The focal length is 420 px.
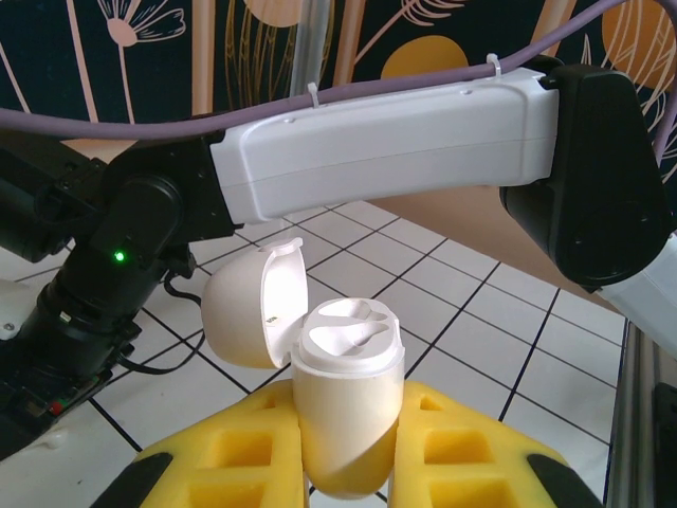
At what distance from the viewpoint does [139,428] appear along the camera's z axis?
1.129 feet

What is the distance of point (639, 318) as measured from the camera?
0.909 ft

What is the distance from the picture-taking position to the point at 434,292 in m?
0.599

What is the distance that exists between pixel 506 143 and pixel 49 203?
0.253 metres

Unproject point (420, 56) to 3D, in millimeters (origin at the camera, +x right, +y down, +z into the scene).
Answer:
(151, -358, 747)

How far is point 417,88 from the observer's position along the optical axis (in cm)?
23.1

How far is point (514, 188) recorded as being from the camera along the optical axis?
0.912ft

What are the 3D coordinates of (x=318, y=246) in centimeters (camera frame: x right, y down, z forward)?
(-2.7, -1.6, 65.6)

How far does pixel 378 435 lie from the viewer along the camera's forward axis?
0.072 metres

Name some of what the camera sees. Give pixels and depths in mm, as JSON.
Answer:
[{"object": "open white charging case", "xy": [344, 349], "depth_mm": 77}]

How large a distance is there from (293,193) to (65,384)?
19.6 centimetres

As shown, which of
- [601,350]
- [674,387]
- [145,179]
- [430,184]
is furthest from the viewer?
[601,350]

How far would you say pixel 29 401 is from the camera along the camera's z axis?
0.252 meters

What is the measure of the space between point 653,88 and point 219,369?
681 millimetres

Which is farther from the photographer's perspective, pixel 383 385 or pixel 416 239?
pixel 416 239

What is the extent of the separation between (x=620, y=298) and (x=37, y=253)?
0.357 m

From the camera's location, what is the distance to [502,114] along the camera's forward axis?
0.211 meters

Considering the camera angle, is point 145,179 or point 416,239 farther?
point 416,239
